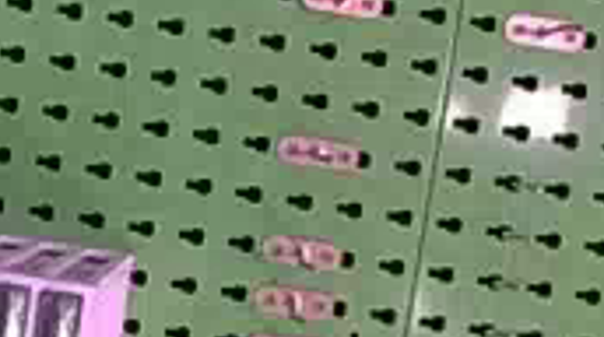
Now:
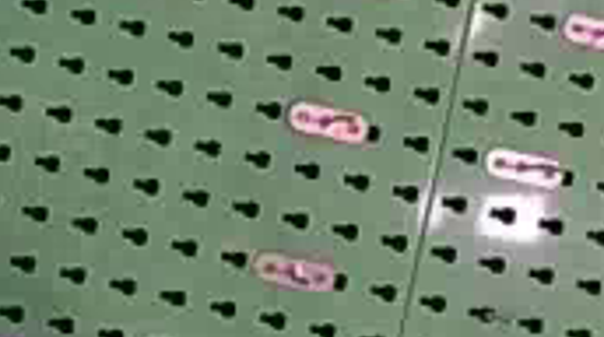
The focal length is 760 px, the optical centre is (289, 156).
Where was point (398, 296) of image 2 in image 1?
[423, 170]
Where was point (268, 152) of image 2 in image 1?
[283, 35]
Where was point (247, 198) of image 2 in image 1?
[265, 82]
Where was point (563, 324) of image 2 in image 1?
[590, 188]
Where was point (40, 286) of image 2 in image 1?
[67, 183]
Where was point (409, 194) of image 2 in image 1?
[428, 68]
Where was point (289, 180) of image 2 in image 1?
[306, 62]
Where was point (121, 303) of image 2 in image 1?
[148, 195]
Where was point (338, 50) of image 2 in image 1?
out of view
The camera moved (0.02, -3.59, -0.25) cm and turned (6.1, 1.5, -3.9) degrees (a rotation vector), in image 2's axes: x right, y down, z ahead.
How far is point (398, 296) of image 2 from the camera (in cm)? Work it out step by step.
Same point in image 1: (423, 170)
Lens distortion: small
With the camera's turn undone = (423, 170) rotated by (-6.1, -1.5, 3.9) degrees = (400, 260)
Disparity in y = 260 - 296 = -36 px
Pixels from centre = 260 - 156 = 104 px
Depth = (focal length * move down - pixels from centre * move ahead) / disparity = (760 * (-3.59) - 104 * (-0.25)) / (-36) = (-2728.4 - (-26)) / (-36) = -2702.4 / (-36) = 75.1 cm
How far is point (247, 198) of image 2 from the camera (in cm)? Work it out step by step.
Same point in image 1: (265, 82)
Lens distortion: small
With the camera's turn undone = (265, 82) rotated by (-6.1, -1.5, 3.9) degrees = (248, 161)
Disparity in y = 161 - 198 = -37 px
Pixels from centre = 161 - 156 = 5 px
Depth = (focal length * move down - pixels from centre * move ahead) / disparity = (760 * (-3.59) - 5 * (-0.25)) / (-37) = (-2728.4 - (-1.25)) / (-37) = -2727.15 / (-37) = 73.7 cm
